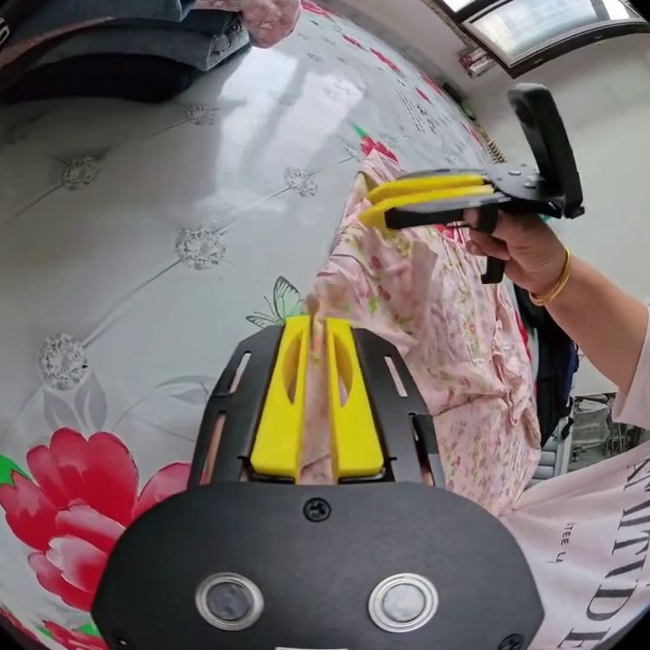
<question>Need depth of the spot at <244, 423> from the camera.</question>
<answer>7.0 centimetres.</answer>
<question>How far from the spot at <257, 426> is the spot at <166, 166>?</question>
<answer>18.7 centimetres.</answer>
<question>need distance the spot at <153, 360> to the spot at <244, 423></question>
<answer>8.6 centimetres.</answer>
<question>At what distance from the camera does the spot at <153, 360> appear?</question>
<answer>11.8 centimetres.</answer>
